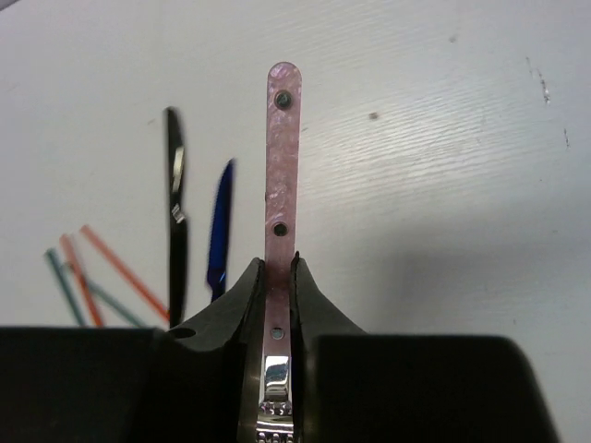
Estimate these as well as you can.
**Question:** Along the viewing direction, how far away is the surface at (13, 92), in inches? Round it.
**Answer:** The camera is 16 in from the surface at (13, 92).

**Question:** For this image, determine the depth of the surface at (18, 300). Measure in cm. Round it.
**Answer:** I'd estimate 43 cm.

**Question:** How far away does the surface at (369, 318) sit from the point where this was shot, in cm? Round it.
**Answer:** Close to 29 cm.

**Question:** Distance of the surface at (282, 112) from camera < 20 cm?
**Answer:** Yes.

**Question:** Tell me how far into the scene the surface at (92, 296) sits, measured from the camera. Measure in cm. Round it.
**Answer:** It's about 39 cm away.

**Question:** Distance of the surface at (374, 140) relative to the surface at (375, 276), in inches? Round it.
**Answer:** Close to 4 in.

